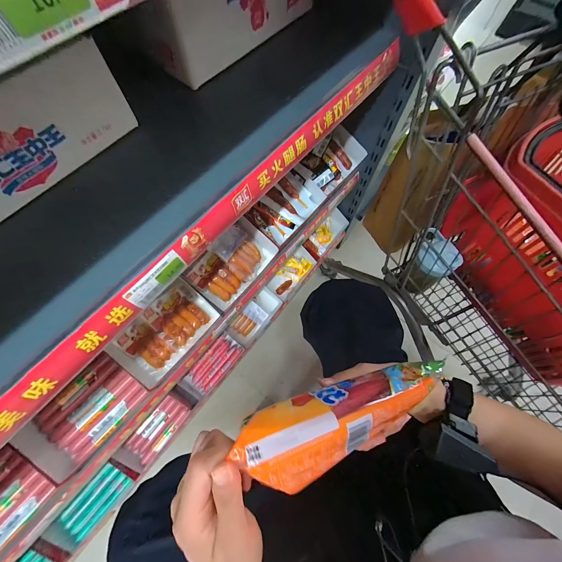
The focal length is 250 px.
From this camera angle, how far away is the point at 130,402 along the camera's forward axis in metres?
0.515

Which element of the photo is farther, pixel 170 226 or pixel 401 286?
pixel 401 286

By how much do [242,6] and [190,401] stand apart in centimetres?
89.4

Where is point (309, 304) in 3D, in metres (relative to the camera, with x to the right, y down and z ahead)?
(0.069, 0.056, 0.598)

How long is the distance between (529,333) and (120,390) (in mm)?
843

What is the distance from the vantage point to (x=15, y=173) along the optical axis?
30.9 centimetres

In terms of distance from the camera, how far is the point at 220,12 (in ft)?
1.240

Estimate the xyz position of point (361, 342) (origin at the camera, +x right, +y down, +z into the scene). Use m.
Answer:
(0.177, 0.134, 0.553)

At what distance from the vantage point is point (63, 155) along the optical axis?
33.4cm

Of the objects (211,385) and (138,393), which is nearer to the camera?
(138,393)

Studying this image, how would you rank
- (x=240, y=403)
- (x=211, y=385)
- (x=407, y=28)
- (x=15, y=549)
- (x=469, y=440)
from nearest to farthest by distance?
(x=469, y=440)
(x=407, y=28)
(x=15, y=549)
(x=211, y=385)
(x=240, y=403)

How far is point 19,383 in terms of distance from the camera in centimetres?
25.9

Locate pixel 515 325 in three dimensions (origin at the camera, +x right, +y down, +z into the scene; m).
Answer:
(0.493, 0.094, 0.532)

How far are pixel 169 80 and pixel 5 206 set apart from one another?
0.289 meters

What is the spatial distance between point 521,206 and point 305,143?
1.002ft

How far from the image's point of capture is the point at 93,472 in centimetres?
51.3

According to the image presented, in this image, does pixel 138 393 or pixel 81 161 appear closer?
pixel 81 161

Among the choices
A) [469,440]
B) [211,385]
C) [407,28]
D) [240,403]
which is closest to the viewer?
[469,440]

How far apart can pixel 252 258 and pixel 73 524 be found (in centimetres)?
79.8

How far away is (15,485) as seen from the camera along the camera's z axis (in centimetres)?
45.8

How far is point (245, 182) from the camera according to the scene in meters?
0.357

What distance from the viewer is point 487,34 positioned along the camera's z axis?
723mm

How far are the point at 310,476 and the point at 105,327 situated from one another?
0.273m
